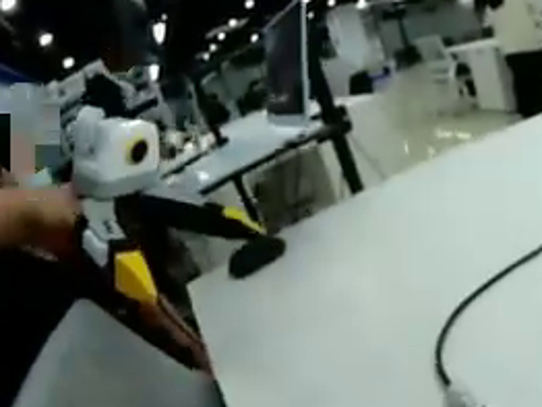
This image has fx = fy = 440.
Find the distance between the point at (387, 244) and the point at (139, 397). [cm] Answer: Roughly 37.3 centimetres
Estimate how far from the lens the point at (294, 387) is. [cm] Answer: Roughly 37.9 centimetres
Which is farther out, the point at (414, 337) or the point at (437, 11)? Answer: The point at (437, 11)
